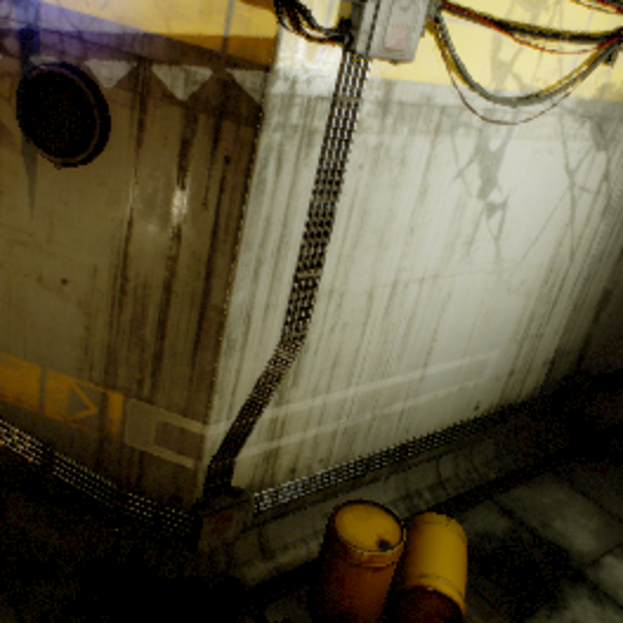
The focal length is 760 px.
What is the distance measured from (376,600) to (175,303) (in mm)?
3664

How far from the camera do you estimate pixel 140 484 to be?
7.67m

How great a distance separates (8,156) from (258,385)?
118 inches

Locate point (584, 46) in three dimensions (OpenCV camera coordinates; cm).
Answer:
(291, -283, 790)

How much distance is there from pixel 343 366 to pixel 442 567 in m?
2.35

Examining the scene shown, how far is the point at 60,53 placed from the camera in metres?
6.15

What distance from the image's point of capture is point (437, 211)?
25.3 feet

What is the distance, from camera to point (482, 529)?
977 centimetres

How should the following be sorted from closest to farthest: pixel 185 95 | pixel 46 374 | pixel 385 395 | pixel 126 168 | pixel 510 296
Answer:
pixel 185 95 < pixel 126 168 < pixel 46 374 < pixel 385 395 < pixel 510 296

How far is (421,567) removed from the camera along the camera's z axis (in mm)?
7878

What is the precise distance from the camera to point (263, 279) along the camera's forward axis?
263 inches

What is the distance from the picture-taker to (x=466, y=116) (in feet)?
23.9

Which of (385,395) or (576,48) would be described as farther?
(385,395)

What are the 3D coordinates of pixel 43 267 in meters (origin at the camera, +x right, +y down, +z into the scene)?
(-2.42, -0.40, 7.00)

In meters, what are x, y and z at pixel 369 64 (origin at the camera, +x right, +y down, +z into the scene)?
(0.49, -2.03, 6.19)

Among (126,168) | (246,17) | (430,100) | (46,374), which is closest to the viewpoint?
(246,17)

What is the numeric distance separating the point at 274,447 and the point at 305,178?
9.80ft

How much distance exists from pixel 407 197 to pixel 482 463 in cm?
514

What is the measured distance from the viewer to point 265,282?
22.0ft

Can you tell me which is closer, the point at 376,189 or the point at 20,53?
the point at 20,53

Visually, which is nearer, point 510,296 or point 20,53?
point 20,53

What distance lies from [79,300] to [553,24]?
17.5ft

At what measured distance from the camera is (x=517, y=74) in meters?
7.46
